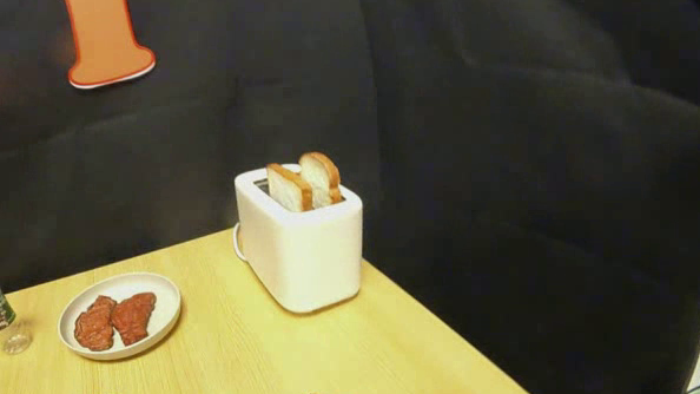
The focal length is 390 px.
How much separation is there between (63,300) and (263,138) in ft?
1.702

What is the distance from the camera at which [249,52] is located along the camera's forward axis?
66.5 cm

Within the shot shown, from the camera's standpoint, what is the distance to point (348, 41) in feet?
2.544

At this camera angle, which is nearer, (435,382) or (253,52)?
(435,382)

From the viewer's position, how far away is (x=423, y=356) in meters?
0.390

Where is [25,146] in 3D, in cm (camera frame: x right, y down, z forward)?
(-54.4, -12.1, 47.5)

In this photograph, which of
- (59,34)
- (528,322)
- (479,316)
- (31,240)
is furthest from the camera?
(479,316)

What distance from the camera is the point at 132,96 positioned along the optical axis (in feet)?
1.863

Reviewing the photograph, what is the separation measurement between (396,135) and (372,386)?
62.1 cm

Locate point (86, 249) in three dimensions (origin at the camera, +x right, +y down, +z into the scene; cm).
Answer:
(-50.2, 11.0, 59.5)

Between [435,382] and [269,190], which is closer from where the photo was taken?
[435,382]

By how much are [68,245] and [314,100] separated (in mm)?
602

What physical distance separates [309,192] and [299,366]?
220 mm

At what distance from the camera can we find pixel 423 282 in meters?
0.885

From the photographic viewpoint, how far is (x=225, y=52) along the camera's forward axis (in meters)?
0.640

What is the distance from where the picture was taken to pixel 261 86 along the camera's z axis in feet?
2.295

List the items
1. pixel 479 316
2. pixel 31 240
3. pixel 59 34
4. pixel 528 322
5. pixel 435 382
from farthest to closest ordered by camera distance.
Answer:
pixel 479 316 > pixel 528 322 > pixel 31 240 > pixel 59 34 > pixel 435 382

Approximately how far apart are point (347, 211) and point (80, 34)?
55.4 cm

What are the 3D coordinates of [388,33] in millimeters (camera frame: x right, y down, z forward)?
(111, -392, 756)

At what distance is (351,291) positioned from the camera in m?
0.483

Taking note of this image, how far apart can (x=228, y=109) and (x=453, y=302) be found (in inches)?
26.27

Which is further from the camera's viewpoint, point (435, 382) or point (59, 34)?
point (59, 34)

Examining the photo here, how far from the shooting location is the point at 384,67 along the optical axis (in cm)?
80.0
